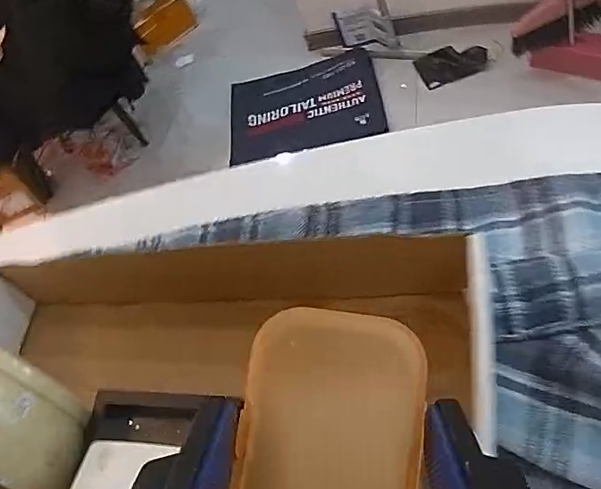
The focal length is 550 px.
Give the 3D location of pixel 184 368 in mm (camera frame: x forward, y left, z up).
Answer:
(225, 49, -52)

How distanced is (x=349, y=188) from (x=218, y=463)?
7.31 inches

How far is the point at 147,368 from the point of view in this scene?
0.758ft

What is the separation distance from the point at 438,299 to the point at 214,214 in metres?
0.135

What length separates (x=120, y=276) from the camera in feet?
0.771

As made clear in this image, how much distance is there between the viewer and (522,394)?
17.2 cm

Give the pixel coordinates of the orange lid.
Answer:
(327, 443)

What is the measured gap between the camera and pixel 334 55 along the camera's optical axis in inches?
63.37

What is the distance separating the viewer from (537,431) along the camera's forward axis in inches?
6.46

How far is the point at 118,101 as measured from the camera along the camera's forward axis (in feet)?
5.075

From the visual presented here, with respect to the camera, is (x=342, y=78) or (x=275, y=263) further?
(x=342, y=78)

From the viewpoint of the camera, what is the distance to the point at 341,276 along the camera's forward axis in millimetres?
203

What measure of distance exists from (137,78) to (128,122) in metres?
0.179

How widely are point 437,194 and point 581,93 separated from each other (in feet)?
3.935

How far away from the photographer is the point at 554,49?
1.228m

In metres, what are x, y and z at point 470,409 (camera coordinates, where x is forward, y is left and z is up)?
(0.176, -0.058, -0.056)

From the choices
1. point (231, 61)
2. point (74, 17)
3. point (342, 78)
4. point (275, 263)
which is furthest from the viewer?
point (231, 61)

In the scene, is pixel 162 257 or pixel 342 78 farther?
pixel 342 78
